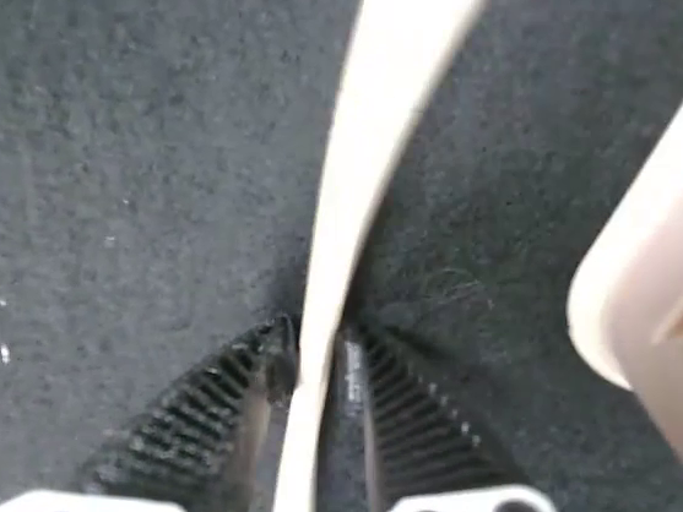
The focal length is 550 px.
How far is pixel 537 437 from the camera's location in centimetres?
12.9

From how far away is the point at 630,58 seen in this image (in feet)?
0.327

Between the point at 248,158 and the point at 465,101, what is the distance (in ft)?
0.144

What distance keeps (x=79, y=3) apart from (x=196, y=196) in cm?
4.1

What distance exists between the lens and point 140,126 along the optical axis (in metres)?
0.111

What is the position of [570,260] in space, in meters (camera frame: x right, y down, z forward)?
(0.047, 0.001, 0.113)

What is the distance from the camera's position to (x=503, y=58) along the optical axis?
10.1cm

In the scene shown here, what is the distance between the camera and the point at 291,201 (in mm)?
115

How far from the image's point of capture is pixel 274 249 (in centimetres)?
11.9

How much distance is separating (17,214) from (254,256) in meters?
0.050

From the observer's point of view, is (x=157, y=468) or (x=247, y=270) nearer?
(x=157, y=468)

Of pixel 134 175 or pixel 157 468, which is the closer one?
pixel 157 468

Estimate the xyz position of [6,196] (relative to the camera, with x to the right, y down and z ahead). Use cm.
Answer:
(-7.0, -1.2, 11.7)

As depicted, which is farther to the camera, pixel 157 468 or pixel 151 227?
pixel 151 227

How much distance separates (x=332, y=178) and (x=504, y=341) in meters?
0.052

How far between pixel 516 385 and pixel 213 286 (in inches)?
2.82

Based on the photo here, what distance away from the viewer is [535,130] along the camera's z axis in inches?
4.14

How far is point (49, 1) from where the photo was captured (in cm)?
10.4

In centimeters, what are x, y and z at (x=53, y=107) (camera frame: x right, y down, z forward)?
(-5.7, -2.9, 11.0)

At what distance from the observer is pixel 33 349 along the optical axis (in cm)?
12.9
